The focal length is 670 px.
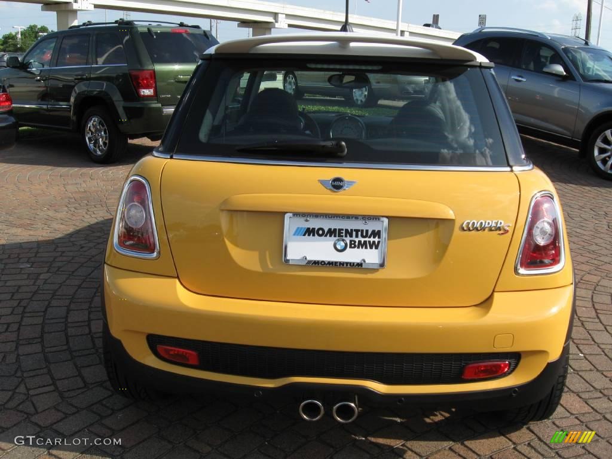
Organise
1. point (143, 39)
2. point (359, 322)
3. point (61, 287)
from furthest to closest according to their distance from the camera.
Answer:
point (143, 39) > point (61, 287) > point (359, 322)

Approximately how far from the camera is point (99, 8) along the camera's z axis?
5709cm

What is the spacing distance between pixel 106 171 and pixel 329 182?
24.4 ft

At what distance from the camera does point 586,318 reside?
14.7ft

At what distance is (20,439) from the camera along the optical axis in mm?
2957

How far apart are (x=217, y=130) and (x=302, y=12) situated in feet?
223

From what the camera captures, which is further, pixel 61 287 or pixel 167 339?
pixel 61 287

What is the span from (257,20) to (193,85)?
66.1 m

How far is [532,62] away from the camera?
35.8ft

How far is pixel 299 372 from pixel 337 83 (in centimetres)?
128

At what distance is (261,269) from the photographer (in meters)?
2.58

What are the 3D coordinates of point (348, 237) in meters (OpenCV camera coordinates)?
(0.16, 0.03, 2.54)

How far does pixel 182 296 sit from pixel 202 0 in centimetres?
5941

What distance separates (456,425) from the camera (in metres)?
3.12

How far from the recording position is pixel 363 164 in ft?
8.72

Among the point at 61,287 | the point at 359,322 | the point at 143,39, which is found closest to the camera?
the point at 359,322

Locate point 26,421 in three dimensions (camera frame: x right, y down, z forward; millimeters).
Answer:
(-1283, 882, 3094)

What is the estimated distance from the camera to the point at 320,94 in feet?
10.1

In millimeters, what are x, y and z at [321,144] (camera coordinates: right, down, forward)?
(61, -337, 2688)

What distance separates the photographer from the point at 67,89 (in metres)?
10.4

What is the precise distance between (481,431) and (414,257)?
105cm

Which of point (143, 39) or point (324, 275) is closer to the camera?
point (324, 275)

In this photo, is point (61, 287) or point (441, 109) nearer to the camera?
point (441, 109)
